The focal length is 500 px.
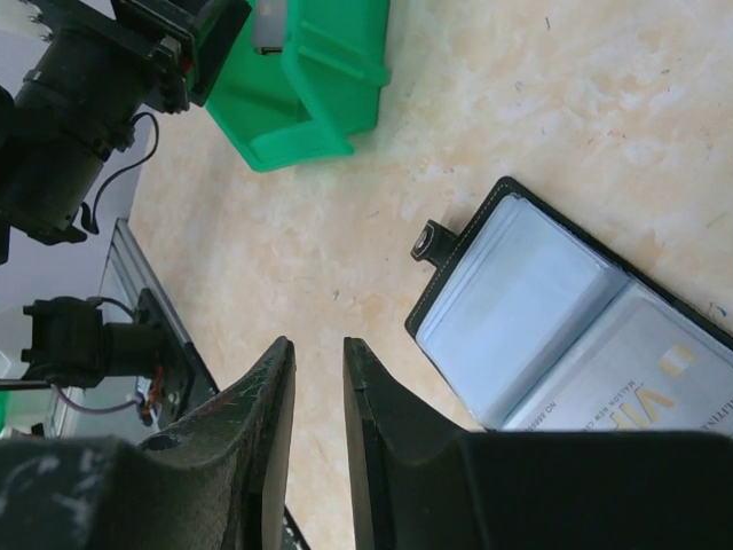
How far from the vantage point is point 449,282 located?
27.1 centimetres

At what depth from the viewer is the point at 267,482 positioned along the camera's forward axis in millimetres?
96

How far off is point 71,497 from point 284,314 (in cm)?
37.3

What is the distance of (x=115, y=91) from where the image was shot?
0.27m

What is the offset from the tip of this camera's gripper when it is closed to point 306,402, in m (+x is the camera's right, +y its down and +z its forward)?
(-0.031, 0.074, 0.220)

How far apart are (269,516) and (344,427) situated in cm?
24.2

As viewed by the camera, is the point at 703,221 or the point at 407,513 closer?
the point at 407,513

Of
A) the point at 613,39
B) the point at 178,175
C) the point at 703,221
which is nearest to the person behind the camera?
the point at 703,221

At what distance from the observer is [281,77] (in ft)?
1.23

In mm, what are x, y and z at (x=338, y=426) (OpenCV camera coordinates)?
(-20, 104, 339)

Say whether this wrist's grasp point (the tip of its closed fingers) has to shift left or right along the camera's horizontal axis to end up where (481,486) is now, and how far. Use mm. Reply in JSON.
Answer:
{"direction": "right", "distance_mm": 22}

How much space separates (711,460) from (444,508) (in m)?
0.02

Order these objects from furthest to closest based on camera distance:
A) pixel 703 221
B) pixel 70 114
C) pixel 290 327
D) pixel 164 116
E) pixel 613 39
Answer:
1. pixel 164 116
2. pixel 290 327
3. pixel 70 114
4. pixel 613 39
5. pixel 703 221

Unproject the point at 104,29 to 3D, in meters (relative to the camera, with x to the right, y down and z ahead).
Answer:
(-0.141, -0.132, 0.256)

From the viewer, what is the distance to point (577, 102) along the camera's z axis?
0.24 metres

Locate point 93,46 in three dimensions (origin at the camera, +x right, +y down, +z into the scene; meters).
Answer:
(-0.151, -0.126, 0.262)

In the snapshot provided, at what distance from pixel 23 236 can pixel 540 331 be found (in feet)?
2.55

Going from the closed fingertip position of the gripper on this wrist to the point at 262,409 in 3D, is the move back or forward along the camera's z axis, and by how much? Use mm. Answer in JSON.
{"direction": "back", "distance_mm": 58}

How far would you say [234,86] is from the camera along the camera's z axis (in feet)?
1.16

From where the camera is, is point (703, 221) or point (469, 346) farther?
point (469, 346)

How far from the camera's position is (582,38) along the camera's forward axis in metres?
0.24

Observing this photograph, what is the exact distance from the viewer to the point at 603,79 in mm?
228

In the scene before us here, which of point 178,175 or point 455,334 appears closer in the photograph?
point 455,334

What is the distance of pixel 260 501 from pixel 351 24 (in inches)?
11.90

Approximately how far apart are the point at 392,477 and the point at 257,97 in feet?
1.15

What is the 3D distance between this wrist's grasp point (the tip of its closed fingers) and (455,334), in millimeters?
127

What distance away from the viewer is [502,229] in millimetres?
248
